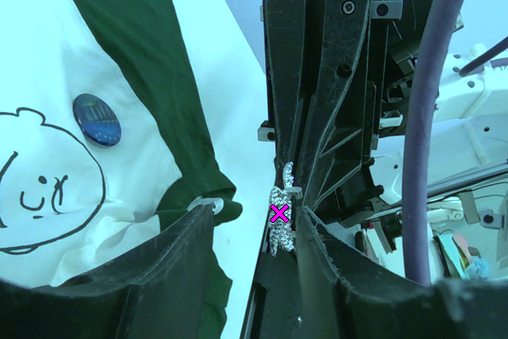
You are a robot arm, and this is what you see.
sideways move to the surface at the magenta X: Right 1.1 centimeters
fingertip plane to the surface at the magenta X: 0.7 centimeters
